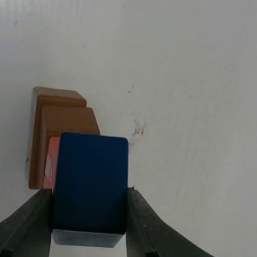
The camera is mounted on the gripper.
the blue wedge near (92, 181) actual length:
4.9cm
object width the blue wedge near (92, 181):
2.9cm
